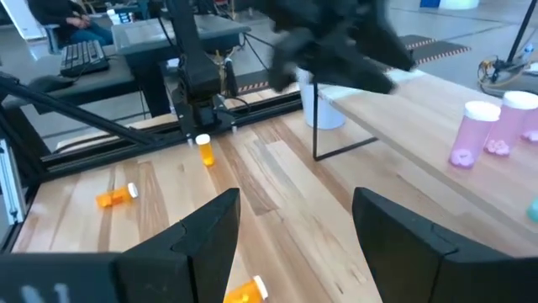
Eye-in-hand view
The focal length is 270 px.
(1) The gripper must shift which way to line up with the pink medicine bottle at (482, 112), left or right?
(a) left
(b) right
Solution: (b)
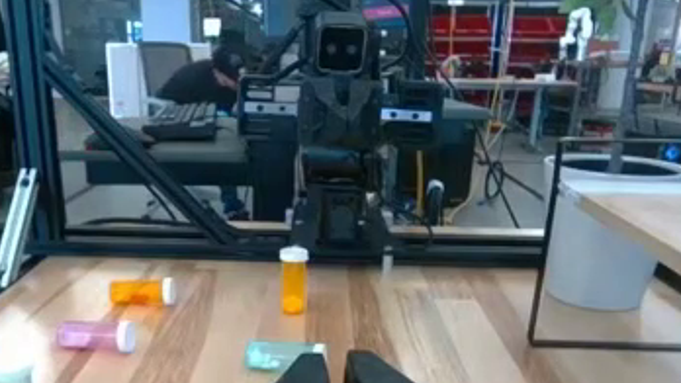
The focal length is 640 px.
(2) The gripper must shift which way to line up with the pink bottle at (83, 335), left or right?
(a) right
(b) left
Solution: (b)
